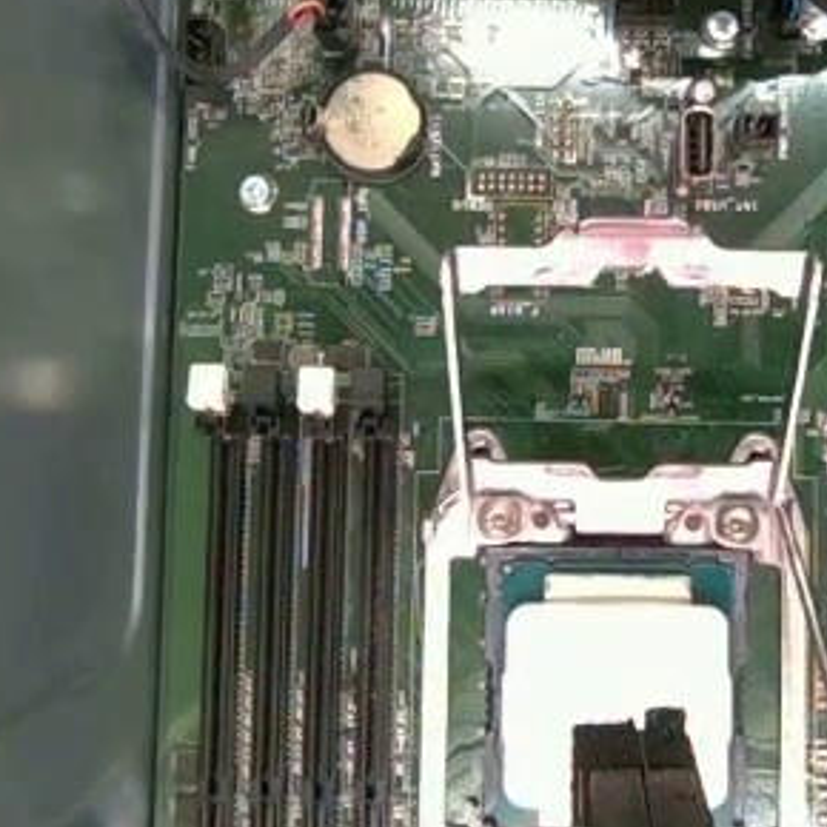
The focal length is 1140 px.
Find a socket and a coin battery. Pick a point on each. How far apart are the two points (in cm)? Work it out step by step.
Socket: pixel (497, 680), depth ≈ 21.7 cm
Coin battery: pixel (369, 124), depth ≈ 22.7 cm
Offset in the image plane ≈ 11.1 cm
Depth offset = 22.7 - 21.7 = 1.0 cm
Straight-line distance = √(offset in the image plane² + depth offset²) = √(11.1² + 1.0²) = 11.1 cm
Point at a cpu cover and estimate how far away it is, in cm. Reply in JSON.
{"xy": [634, 266], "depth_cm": 22.9}
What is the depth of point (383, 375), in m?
0.213
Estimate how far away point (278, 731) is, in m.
0.221
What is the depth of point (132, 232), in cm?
21.5
